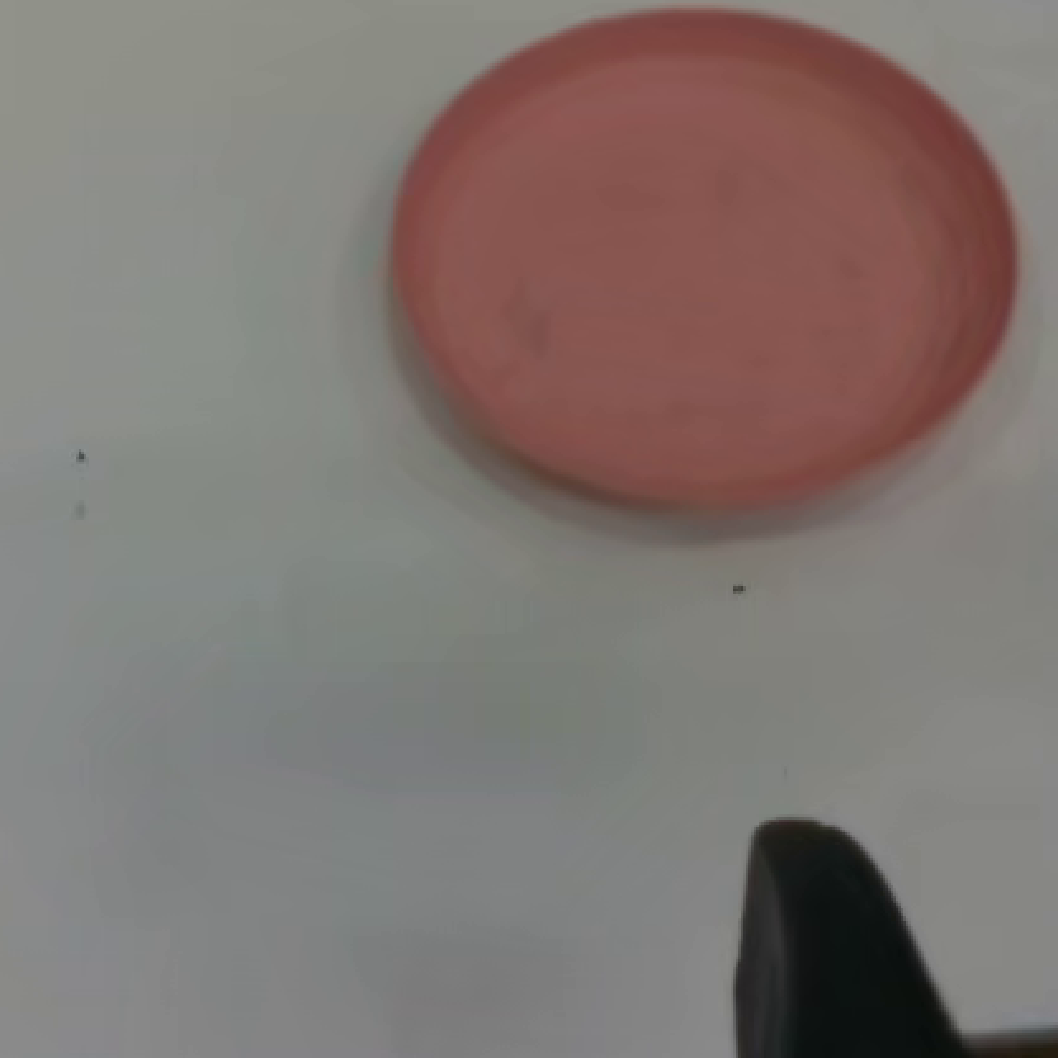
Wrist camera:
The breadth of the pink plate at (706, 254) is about 20.1 centimeters.
